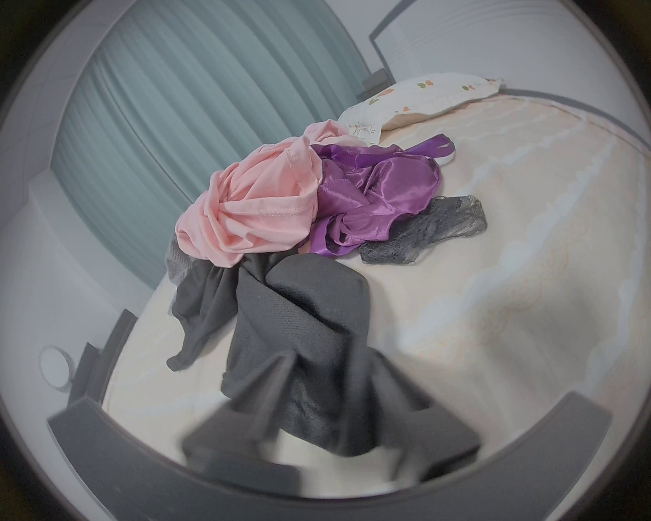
Estimate, in the real 3D scene, the distance from the surface at (242,199) to the surface at (233,157). Reply in plain English. Answer: Taking depth into account, the surface at (242,199) and the surface at (233,157) are 52.6 in apart.
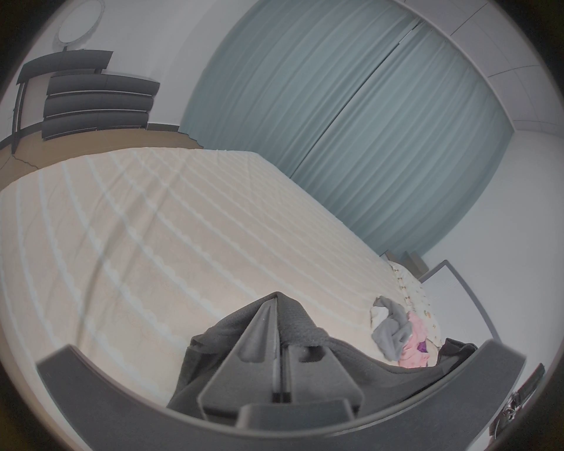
Estimate, in the real 3D scene, the distance from the surface at (419,256) to the surface at (404,283). Reply in plain English. Answer: Taking depth into account, the surface at (419,256) and the surface at (404,283) are 29.4 in apart.
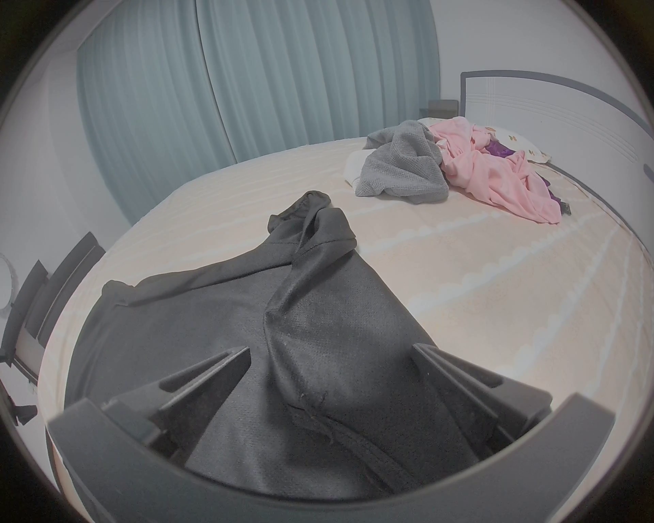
Estimate, in the real 3D scene, the distance from the surface at (443,172) to the surface at (267,272). Reply in plain English. Answer: Taking depth into account, the surface at (443,172) and the surface at (267,272) are 13.1 in apart.
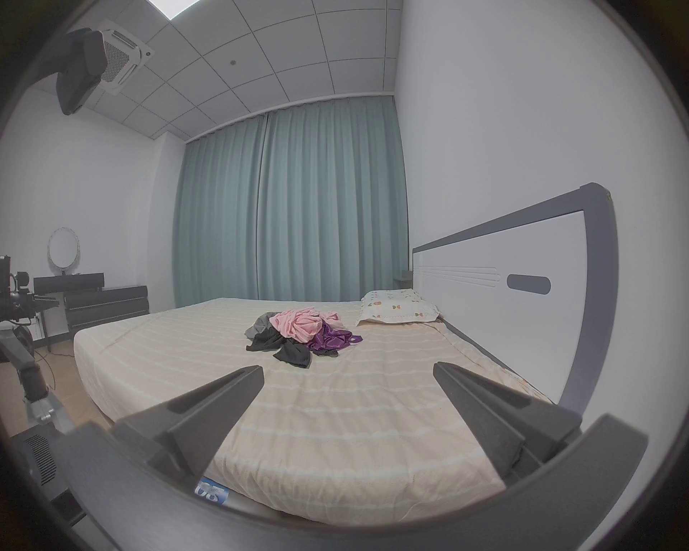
Estimate, in the real 3D scene, the distance from the surface at (378,199) to the surface at (444,410). Reply in plain English. Answer: Taking depth into account, the surface at (378,199) and the surface at (444,410) are 75.0 in apart.
